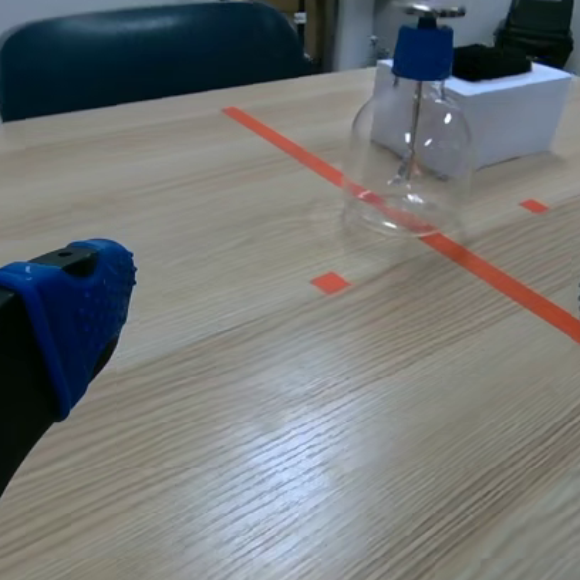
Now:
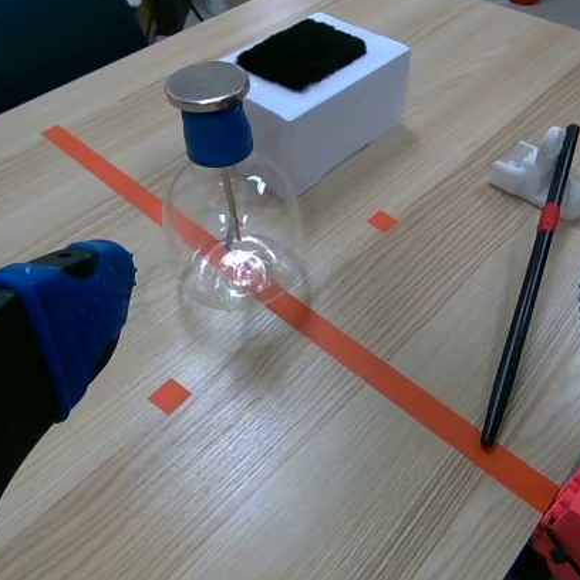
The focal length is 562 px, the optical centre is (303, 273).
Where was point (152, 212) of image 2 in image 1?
[317, 168]
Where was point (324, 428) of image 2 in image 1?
[483, 331]
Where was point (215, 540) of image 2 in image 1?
[372, 390]
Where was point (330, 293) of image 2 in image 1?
[486, 242]
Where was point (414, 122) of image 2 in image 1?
[561, 151]
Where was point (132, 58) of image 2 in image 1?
[301, 80]
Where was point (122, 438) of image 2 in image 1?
[283, 302]
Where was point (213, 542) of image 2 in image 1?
[371, 390]
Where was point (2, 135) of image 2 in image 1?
[187, 106]
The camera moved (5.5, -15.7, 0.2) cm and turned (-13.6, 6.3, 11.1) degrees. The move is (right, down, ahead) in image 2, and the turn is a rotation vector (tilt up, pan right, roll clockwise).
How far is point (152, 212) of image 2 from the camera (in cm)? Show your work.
Match in image 1: (317, 168)
Lens distortion: small
With the camera's turn undone = (317, 168) rotated by (13.6, -6.3, -11.1) degrees = (218, 26)
Disparity in y = 26 − 212 = -186 px
Pixels from centre = 26 − 273 = -247 px
Depth = (focal length × move down − pixels from centre × move ahead) ÷ disparity = (562 × (-15.7) − (-247) × 0.2) ÷ (-186) = (-8823.4 − (-49.4)) ÷ (-186) = -8774 ÷ (-186) = 47.2 cm
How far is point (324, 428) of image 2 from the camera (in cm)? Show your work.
Match in image 1: (483, 331)
Lens distortion: small
With the camera's turn undone = (483, 331) rotated by (13.6, -6.3, -11.1) degrees = (413, 169)
Disparity in y = 169 − 428 = -259 px
Pixels from centre = 169 − 273 = -104 px
Depth = (focal length × move down − pixels from centre × move ahead) ÷ disparity = (562 × (-15.7) − (-104) × 0.2) ÷ (-259) = (-8823.4 − (-20.8)) ÷ (-259) = -8802.6 ÷ (-259) = 34.0 cm
